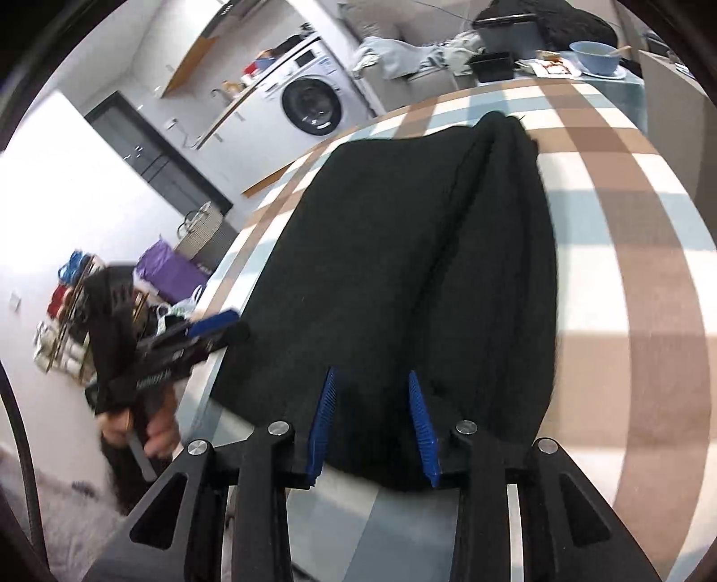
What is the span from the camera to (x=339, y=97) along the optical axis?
140.5 cm

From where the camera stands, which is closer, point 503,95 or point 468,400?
point 468,400

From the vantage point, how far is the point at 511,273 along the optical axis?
0.150 m

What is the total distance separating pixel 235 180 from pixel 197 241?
1.594 metres

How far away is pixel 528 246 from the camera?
0.511 ft

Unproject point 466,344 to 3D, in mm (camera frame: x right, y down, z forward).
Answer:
(52, 19, 141)

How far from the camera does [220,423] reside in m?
0.244

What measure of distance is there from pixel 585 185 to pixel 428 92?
1.440 m

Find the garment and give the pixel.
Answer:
(403, 268)

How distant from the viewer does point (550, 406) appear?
0.118 metres

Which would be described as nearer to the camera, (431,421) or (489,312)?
(431,421)

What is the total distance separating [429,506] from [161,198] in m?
2.101

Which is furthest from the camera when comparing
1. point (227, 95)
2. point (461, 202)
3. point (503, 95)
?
point (227, 95)

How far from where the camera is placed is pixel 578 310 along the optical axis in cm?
13.3

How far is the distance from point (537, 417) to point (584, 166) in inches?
9.45

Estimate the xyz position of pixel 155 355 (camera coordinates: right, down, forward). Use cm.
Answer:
(-17.6, 3.8, 17.4)

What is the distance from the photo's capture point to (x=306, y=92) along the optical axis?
1448 millimetres

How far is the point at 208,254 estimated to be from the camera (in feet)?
4.542
